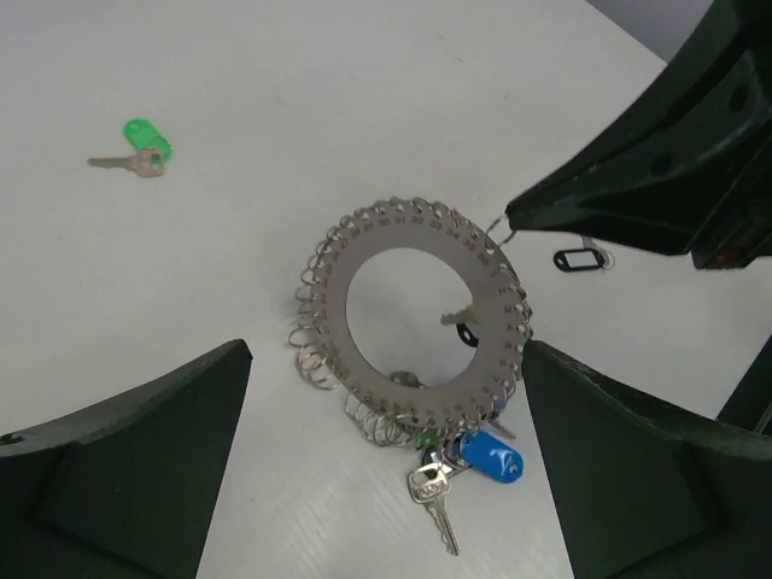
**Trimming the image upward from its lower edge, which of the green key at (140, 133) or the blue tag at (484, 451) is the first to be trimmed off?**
the blue tag

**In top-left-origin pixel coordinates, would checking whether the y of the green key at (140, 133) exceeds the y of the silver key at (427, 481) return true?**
no

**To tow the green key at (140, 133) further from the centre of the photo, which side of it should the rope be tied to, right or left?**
left

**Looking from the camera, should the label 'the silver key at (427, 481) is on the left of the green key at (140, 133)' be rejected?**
yes

